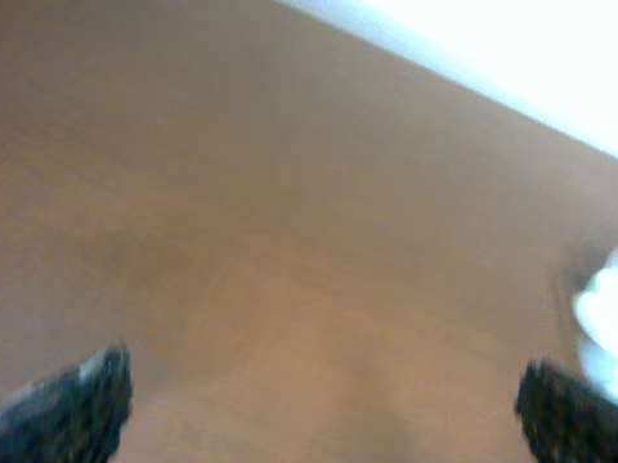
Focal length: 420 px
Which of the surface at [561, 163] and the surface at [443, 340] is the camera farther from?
surface at [561, 163]
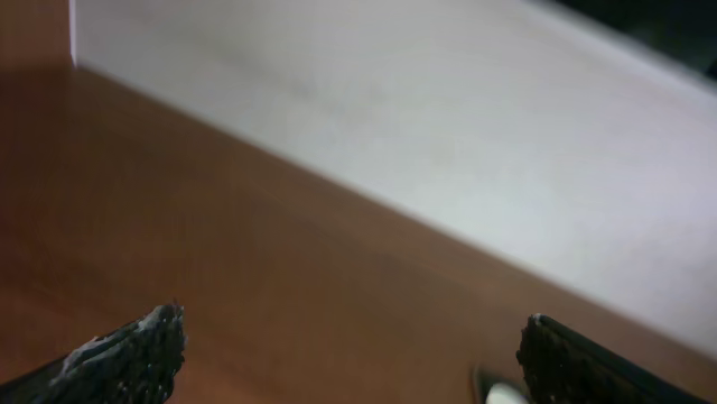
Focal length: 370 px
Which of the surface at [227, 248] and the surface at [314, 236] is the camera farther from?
surface at [314, 236]
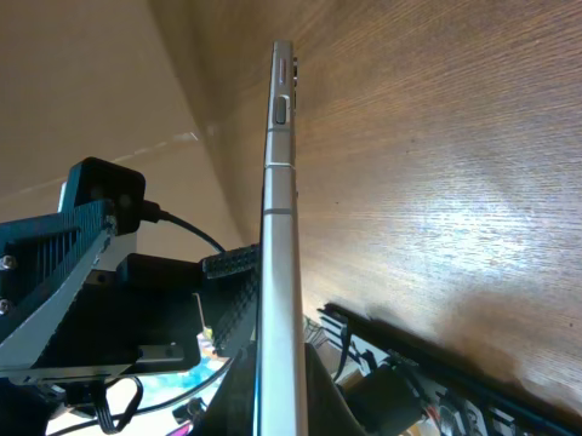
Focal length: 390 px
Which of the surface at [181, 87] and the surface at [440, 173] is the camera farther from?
surface at [181, 87]
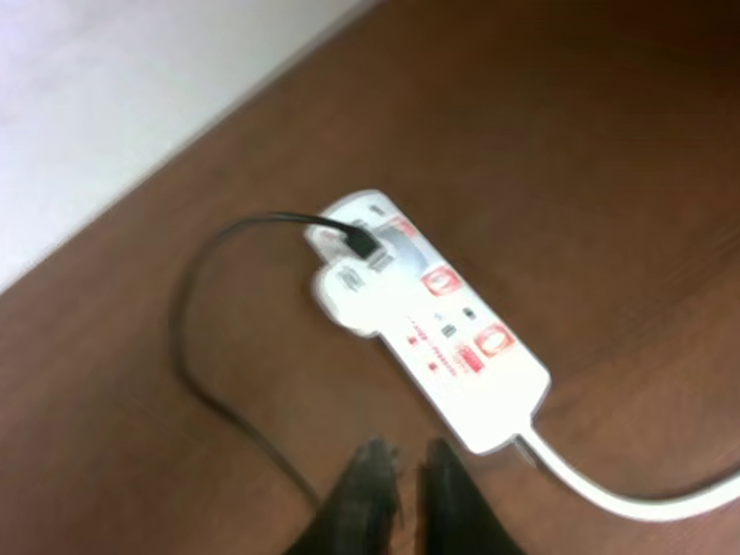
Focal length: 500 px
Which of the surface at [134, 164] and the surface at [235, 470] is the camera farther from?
surface at [134, 164]
